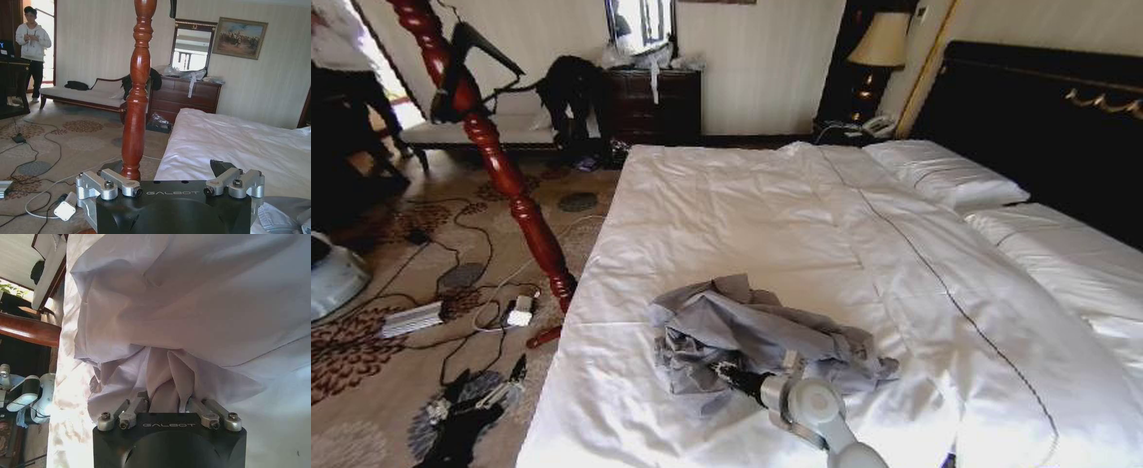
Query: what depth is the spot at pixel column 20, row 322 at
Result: 0.721 m
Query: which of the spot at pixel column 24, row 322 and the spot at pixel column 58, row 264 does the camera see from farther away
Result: The spot at pixel column 58, row 264
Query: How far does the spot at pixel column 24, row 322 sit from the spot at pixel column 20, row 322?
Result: 0.011 m
